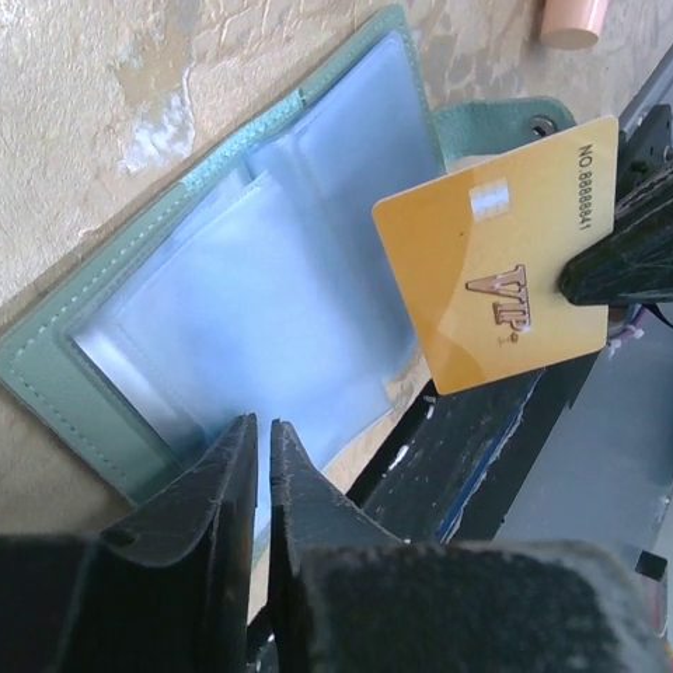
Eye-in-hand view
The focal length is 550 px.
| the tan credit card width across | 5 cm |
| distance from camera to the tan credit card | 14 cm |
